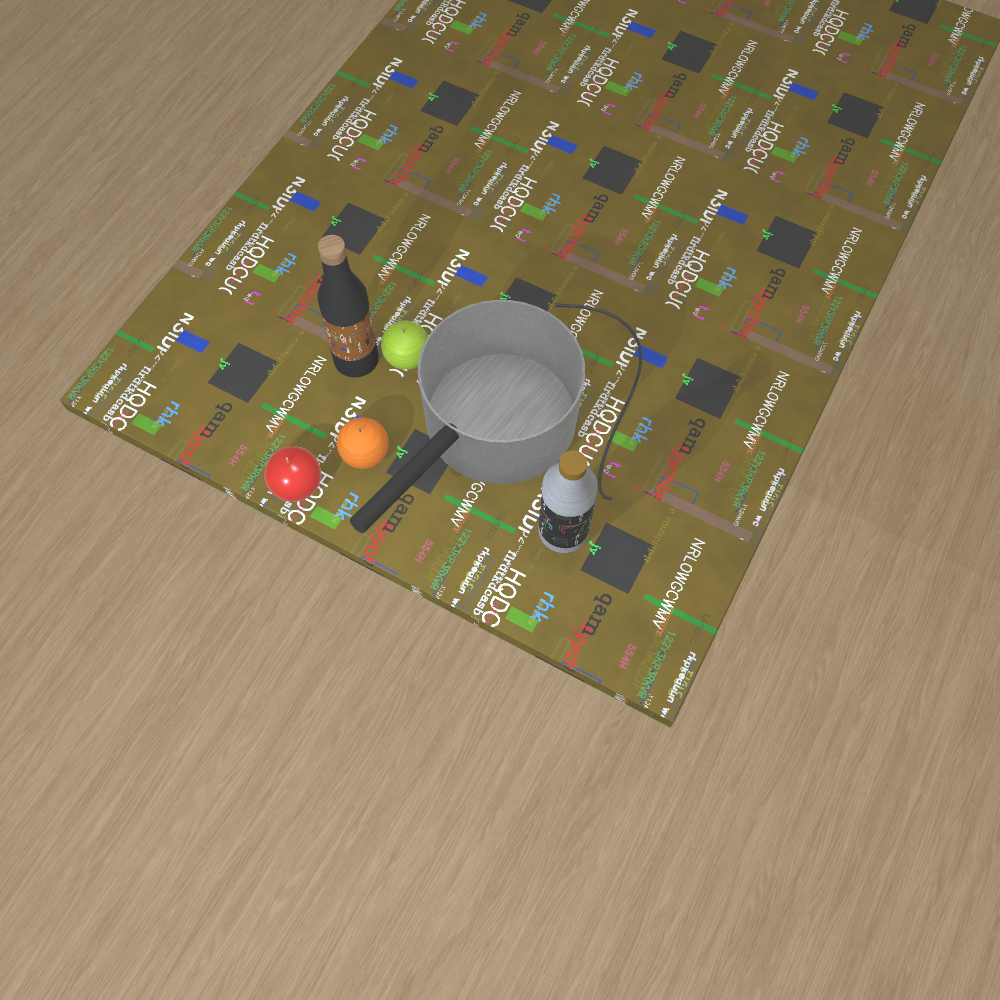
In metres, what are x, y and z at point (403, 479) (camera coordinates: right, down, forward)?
(-0.107, -0.023, 1.160)

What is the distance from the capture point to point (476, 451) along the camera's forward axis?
1.230 meters

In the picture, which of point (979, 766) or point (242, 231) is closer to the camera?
point (242, 231)

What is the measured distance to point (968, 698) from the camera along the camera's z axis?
2083mm

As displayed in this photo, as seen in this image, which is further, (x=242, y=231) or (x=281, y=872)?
(x=281, y=872)

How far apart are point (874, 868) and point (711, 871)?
0.305 metres

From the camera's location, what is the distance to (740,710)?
2.071 metres

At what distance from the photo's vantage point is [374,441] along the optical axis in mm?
1268

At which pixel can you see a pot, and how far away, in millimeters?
[492,397], 1353 millimeters

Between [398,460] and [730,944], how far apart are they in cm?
116.4

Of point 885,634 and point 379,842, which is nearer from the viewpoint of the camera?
point 379,842

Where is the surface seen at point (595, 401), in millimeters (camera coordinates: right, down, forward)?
(124, -128, 1355)

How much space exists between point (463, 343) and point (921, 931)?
1.397m

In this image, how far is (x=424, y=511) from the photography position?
4.224ft

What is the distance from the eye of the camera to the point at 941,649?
6.975 ft

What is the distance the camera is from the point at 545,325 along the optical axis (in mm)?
1297

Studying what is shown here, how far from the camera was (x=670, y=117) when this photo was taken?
1568mm

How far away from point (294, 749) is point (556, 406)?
3.393ft
